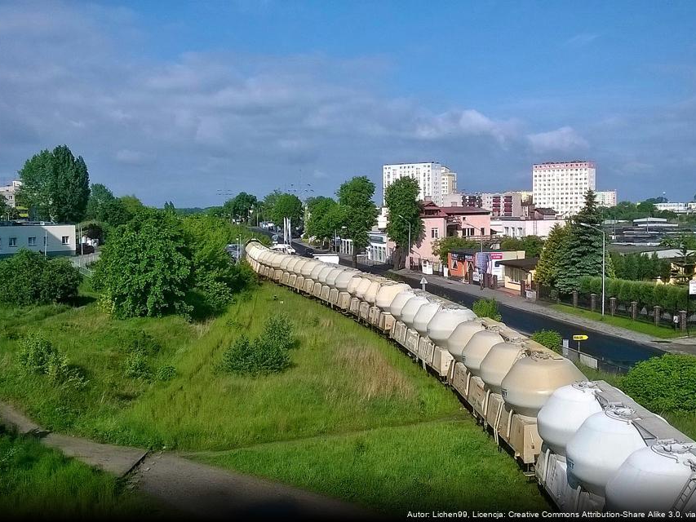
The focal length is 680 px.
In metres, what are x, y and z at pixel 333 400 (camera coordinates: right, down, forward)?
(-0.43, 4.10, 19.92)

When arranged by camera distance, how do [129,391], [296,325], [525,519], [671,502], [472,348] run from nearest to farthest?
[671,502]
[525,519]
[472,348]
[129,391]
[296,325]

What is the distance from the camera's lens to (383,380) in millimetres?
22067

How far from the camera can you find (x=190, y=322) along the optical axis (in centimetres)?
3418

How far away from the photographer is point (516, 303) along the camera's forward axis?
169 ft

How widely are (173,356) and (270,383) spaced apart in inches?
278

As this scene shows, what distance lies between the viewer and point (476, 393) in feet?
58.1

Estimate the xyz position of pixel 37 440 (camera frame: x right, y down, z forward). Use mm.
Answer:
(-7929, 4580, 17247)

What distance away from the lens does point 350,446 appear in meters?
15.8

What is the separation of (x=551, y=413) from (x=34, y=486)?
1053cm

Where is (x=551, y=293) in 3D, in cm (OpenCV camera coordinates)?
(1528, 242, 5069)

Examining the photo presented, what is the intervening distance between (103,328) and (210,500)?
784 inches

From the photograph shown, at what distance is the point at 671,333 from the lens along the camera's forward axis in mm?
36450

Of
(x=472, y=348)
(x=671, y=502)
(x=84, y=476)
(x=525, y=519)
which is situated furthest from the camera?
(x=472, y=348)

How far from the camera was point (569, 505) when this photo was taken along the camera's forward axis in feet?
36.3

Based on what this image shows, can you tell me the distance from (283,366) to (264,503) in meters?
11.1

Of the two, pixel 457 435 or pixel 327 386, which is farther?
pixel 327 386

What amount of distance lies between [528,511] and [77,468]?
9463 mm

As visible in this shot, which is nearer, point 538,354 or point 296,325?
point 538,354

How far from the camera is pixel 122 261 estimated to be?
33.7 metres

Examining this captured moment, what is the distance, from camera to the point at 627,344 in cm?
3466

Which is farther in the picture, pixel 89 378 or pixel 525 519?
pixel 89 378

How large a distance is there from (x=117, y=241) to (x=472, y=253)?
40.7 m
